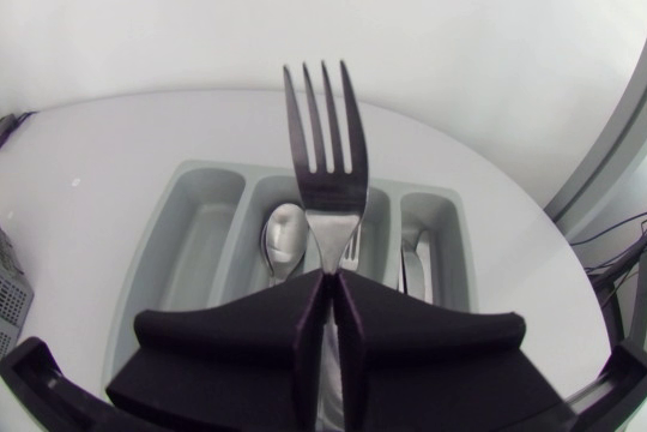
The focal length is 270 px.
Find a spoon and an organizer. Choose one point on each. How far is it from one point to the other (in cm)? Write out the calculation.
Spoon: pixel (285, 229), depth ≈ 24.8 cm
Organizer: pixel (197, 268), depth ≈ 23.9 cm
Gap across the image ≈ 9.8 cm
Depth gap = 24.8 - 23.9 = 0.9 cm
Total distance = √(gap across the image² + depth gap²) = √(9.8² + 0.9²) = 9.8 cm
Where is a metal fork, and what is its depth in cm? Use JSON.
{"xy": [333, 191], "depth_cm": 10.3}
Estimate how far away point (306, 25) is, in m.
0.376
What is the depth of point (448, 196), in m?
0.244
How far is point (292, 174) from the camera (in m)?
0.246
